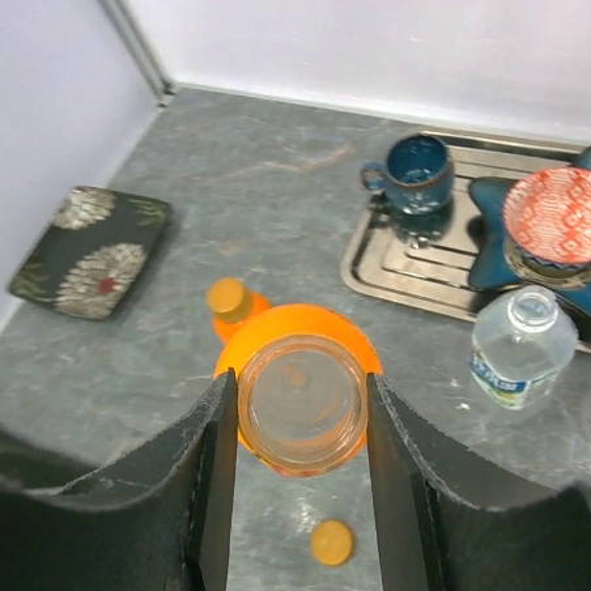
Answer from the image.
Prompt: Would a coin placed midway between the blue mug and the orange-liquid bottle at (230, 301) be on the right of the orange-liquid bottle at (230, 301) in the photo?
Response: yes

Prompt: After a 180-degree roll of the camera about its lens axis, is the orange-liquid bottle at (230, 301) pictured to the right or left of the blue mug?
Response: right

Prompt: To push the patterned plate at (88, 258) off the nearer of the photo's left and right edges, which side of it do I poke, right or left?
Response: right

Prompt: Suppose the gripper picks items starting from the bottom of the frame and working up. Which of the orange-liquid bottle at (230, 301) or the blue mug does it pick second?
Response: the blue mug

